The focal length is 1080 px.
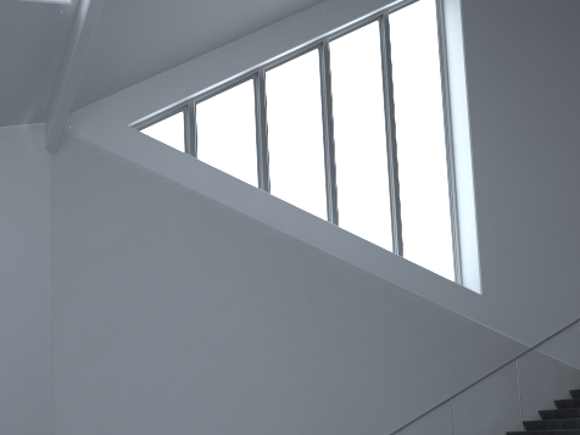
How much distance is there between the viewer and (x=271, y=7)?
1729cm

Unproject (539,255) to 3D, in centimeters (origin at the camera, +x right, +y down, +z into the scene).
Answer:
(446, 68, 1950)

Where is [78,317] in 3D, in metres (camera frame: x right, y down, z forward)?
(-2.99, 1.41, 15.12)

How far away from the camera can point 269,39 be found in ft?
57.8

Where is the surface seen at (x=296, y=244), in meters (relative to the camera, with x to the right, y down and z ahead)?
(0.10, 0.43, 17.09)

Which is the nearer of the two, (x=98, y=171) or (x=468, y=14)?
(x=98, y=171)

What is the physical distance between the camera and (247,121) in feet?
58.5

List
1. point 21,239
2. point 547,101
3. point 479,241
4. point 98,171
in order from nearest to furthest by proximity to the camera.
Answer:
point 21,239, point 98,171, point 479,241, point 547,101

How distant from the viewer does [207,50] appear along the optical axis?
55.6 ft

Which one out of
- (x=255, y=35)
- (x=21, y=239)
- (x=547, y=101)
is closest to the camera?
(x=21, y=239)

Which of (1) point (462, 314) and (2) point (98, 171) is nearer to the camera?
(2) point (98, 171)

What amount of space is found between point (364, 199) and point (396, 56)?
2.79 metres

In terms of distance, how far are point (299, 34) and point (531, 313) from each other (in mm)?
6369

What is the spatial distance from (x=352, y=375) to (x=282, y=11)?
595 centimetres

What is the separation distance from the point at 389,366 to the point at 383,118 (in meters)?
4.46

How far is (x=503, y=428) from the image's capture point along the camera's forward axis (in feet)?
60.2

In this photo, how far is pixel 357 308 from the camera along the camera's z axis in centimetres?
1740

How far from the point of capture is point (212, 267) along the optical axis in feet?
53.5

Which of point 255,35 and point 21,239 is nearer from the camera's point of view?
point 21,239

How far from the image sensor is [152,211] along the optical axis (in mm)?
15996

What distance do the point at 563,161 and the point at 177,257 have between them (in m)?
8.09

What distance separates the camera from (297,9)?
1788cm

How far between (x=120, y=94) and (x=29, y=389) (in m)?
4.64
